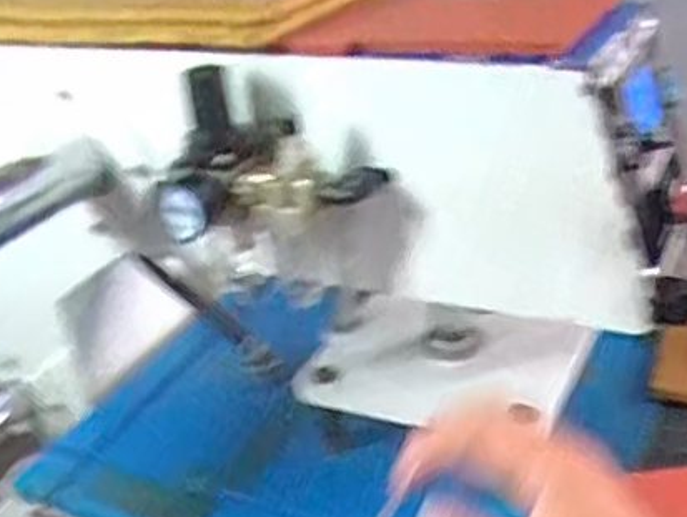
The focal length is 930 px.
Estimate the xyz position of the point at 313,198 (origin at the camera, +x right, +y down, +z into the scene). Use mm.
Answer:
(-18, -36, 568)

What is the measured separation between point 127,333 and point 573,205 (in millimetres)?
462

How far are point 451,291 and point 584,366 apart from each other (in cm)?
16.4

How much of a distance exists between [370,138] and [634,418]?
0.309 meters

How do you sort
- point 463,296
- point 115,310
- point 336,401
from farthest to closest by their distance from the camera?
point 115,310 > point 336,401 > point 463,296

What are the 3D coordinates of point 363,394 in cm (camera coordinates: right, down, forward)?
(1.5, 10.0, 68.3)

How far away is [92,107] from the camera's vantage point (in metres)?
0.673

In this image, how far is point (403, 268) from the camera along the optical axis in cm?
61.3

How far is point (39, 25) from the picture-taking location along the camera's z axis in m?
0.652

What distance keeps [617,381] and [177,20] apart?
41.7 centimetres

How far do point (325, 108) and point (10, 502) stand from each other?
0.405 meters

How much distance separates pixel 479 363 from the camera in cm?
70.4

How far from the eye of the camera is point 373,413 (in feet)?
2.195

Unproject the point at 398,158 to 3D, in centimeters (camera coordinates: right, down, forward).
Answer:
(3.4, -6.1, 57.5)

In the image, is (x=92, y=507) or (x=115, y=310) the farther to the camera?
(x=115, y=310)

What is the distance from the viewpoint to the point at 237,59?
1.924 ft

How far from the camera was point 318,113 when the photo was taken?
591 millimetres

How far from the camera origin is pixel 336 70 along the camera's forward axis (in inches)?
22.30

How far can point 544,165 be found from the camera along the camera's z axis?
52.8 cm

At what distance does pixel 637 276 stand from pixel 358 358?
0.791ft

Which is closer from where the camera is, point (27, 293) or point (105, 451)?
point (105, 451)

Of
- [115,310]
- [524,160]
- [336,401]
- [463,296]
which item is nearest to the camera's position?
[524,160]

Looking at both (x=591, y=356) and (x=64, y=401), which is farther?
(x=64, y=401)
